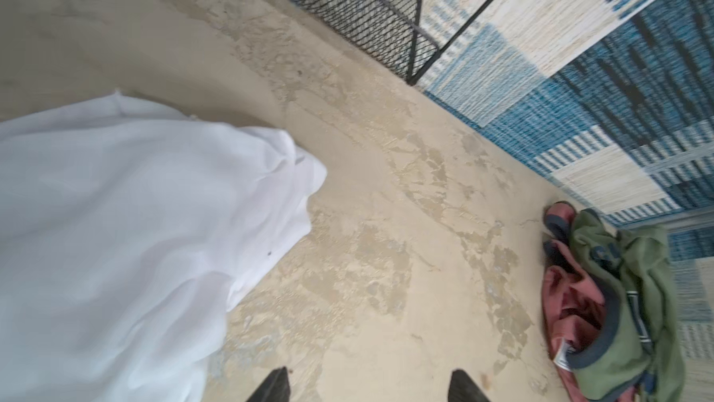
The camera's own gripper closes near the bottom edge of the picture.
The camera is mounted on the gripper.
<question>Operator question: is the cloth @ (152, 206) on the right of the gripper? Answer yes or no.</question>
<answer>no</answer>
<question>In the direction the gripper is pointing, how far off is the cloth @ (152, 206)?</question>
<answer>3.0 in</answer>
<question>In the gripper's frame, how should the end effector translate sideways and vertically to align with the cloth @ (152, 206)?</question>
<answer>left by 4.6 in; up by 1.3 in</answer>
